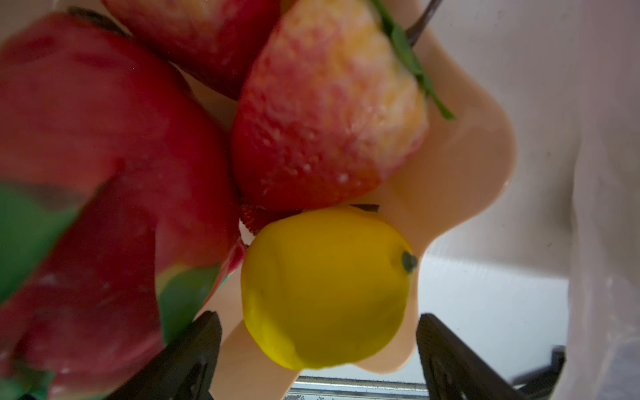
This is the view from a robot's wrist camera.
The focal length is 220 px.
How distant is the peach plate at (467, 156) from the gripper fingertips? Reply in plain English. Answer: The gap is 3.3 inches.
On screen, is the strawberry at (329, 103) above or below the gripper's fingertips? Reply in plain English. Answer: In the picture, the strawberry at (329, 103) is above the gripper's fingertips.
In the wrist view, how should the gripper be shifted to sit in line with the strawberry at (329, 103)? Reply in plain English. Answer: The move is 0.1 inches to the right and 3.2 inches up.
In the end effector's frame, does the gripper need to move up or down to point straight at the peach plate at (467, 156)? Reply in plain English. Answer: In the gripper's frame, the vertical direction toward the peach plate at (467, 156) is up.
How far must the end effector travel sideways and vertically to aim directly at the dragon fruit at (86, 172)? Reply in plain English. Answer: That's 2.1 inches to the left and 2.7 inches up.
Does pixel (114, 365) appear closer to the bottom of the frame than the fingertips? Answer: Yes.
